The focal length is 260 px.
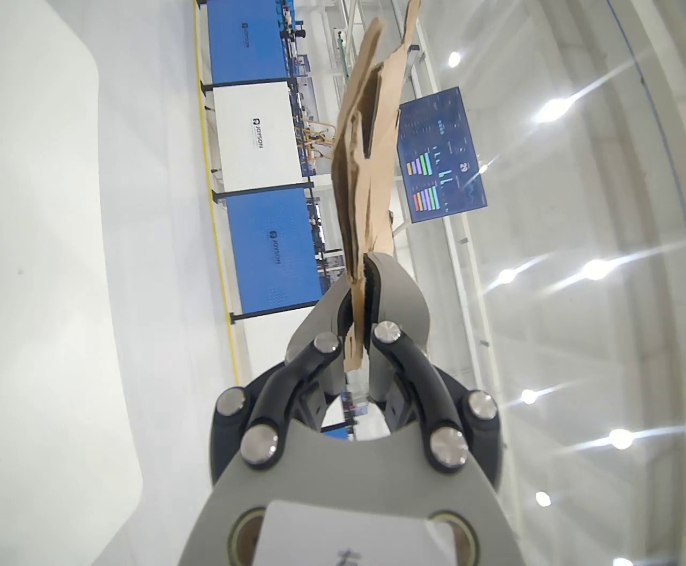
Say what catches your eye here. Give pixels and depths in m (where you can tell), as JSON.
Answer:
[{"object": "table", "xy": [53, 214]}, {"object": "screen", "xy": [441, 155], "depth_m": 3.785}, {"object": "carton", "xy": [364, 159]}]

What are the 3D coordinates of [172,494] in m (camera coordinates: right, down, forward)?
(-1.128, 1.422, 1.478)

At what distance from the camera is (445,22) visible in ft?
13.738

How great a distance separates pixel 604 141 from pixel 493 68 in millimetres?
1914

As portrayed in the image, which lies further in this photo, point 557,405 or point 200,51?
point 557,405

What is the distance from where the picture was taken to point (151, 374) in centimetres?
154.7

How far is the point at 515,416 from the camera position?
4207mm

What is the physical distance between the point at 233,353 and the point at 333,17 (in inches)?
238.06

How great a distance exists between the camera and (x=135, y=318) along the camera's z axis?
4.900 ft

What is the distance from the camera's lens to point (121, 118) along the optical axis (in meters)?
1.591

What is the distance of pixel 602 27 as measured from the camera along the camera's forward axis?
2.600m

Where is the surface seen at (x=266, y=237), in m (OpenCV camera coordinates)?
(-1.020, -0.401, 3.135)

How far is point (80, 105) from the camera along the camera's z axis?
19.20 inches

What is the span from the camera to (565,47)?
116.38 inches

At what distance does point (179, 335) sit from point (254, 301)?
1102 millimetres

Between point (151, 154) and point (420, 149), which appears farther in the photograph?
point (420, 149)

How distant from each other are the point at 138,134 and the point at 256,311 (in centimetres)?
198.9

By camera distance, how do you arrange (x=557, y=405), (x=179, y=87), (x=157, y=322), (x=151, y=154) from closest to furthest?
(x=157, y=322) < (x=151, y=154) < (x=179, y=87) < (x=557, y=405)
